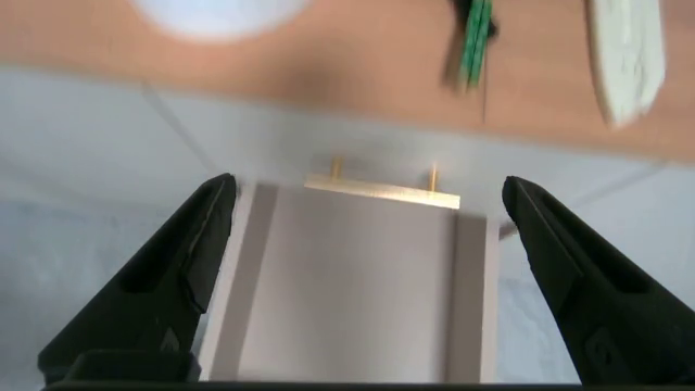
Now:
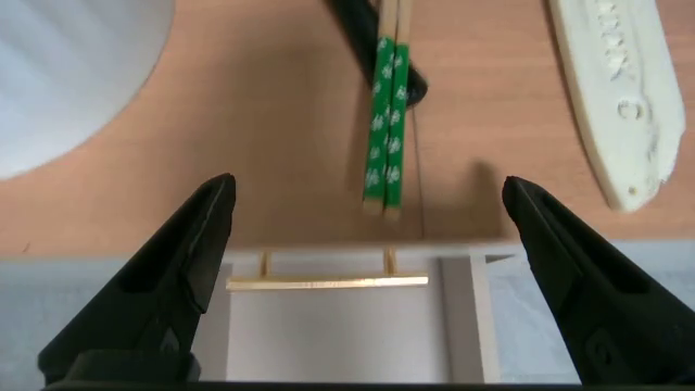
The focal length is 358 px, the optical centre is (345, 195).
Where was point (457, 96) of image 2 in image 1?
[513, 43]
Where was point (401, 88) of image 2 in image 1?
[477, 29]
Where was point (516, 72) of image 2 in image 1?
[555, 34]
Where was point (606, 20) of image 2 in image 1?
[624, 9]
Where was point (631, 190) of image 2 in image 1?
[622, 111]
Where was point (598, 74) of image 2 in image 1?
[612, 41]
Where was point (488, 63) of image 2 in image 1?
[537, 26]
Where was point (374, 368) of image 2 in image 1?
[381, 321]
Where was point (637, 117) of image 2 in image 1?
[635, 72]
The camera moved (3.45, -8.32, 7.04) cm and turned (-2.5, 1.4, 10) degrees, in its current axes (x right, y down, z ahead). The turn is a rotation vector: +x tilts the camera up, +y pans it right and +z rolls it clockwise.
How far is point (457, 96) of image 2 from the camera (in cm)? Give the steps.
Same point in image 1: (513, 43)
Lens distortion: small
With the camera's turn undone = (513, 43) rotated by (2.5, -1.4, -10) degrees = (475, -1)
Shift in y = -1 - 96 = -97 px
Pixels from centre = -1 - 195 = -196 px
Depth = (focal length · move down - pixels from centre · move ahead) / shift = (358 · (-8.32) - (-196) · 7.04) / (-97) = (-2978.56 - (-1379.84)) / (-97) = -1598.72 / (-97) = 16.5 cm
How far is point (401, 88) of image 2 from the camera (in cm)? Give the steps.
Same point in image 1: (477, 29)
Lens distortion: small
With the camera's turn undone = (477, 29) rotated by (2.5, -1.4, -10) degrees = (438, -9)
Shift in y = -9 - 88 = -97 px
Pixels from centre = -9 - 195 = -204 px
Depth = (focal length · move down - pixels from centre · move ahead) / shift = (358 · (-8.32) - (-204) · 7.04) / (-97) = (-2978.56 - (-1436.16)) / (-97) = -1542.4 / (-97) = 15.9 cm
